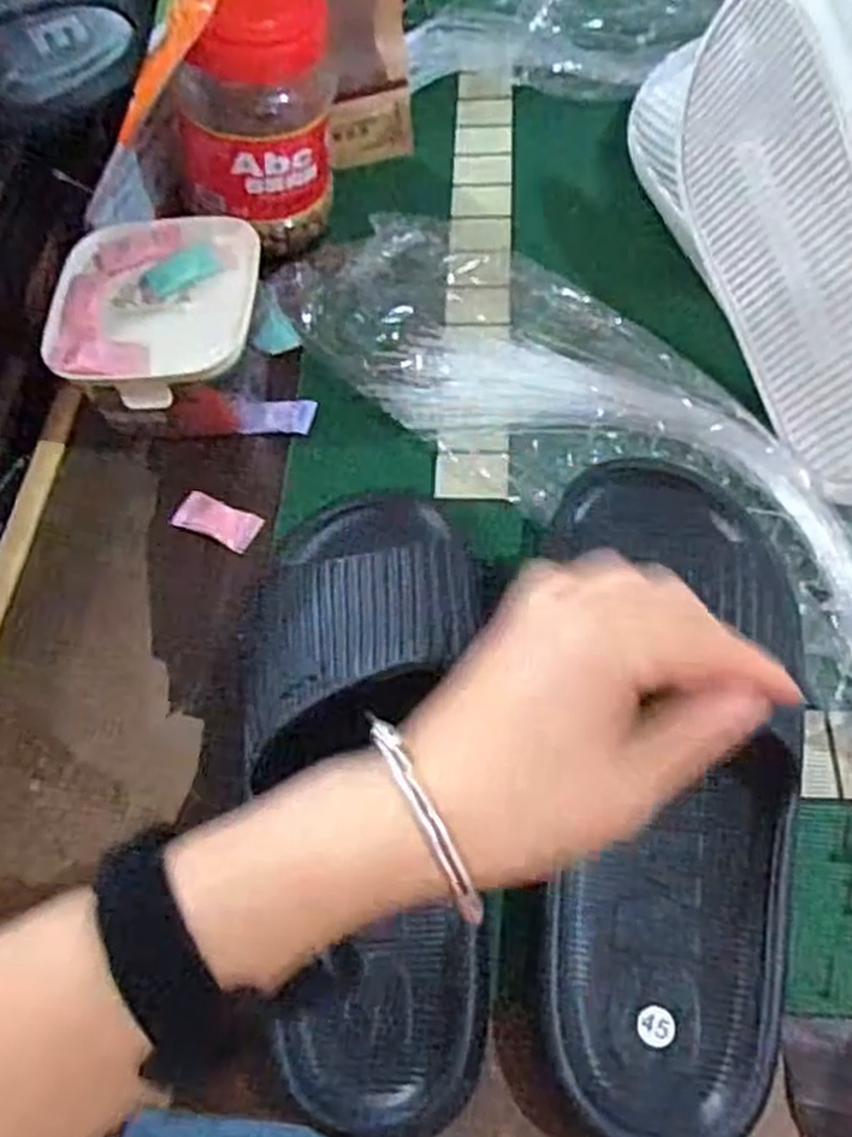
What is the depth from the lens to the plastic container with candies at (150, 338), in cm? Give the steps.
Opposite edges: (43, 327), (252, 327)
True span across the view ≈ 11.7 cm
Apparent span = 252 − 43 = 209 px
Focal length ≈ 880 px
Depth = focal length × true span ÷ apparent span = 880 × 11.7 ÷ 209 = 49.3 cm
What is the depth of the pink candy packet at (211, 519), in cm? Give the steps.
Opposite edges: (178, 506), (255, 539)
True span across the view ≈ 4.5 cm
Apparent span = √((255 − 178)² + (539 − 506)²) = 84 px
Depth = focal length × true span ÷ apparent span = 880 × 4.5 ÷ 84 = 47.1 cm
